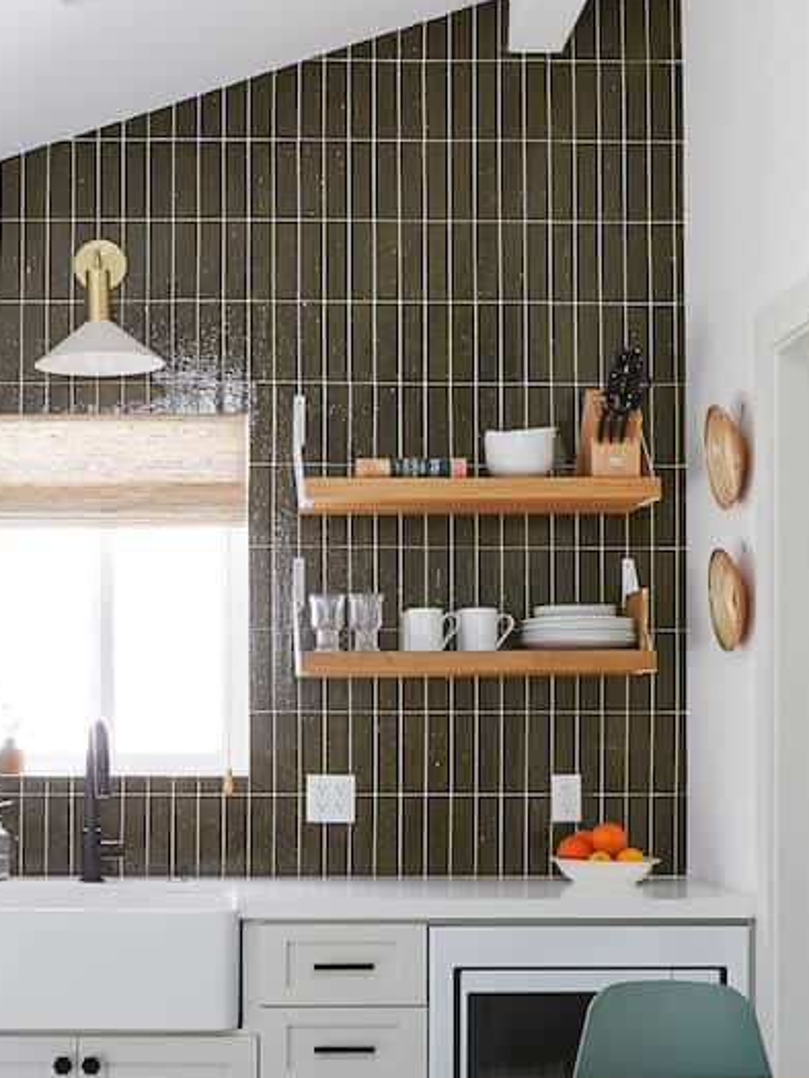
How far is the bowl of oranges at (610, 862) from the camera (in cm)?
436.7
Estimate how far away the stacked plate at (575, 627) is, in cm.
469.1
